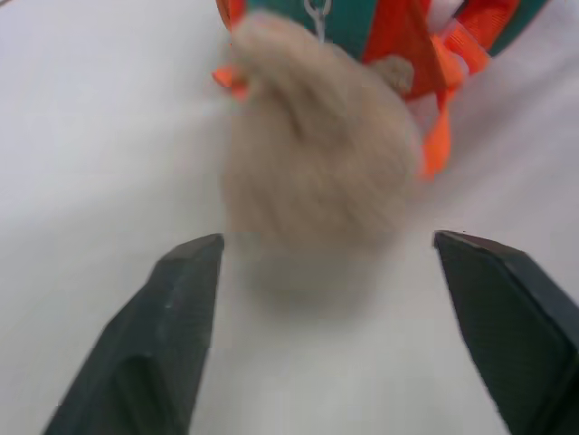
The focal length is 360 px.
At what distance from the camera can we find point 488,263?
75 millimetres

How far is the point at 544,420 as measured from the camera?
62 millimetres

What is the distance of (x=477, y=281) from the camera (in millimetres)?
80

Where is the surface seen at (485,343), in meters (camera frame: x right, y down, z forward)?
(0.043, 0.027, 0.077)

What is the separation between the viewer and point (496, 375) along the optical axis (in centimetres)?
7.3

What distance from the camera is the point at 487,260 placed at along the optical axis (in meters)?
0.076

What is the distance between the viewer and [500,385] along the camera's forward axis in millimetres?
72

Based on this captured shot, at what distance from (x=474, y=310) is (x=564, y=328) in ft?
0.078

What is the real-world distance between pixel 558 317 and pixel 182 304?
6.6 centimetres

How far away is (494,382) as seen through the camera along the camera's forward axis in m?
0.074

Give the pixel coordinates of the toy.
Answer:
(322, 172)

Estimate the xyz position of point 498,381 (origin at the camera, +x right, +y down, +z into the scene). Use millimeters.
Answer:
(43, 34, 73)

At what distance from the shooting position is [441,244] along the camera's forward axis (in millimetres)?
100
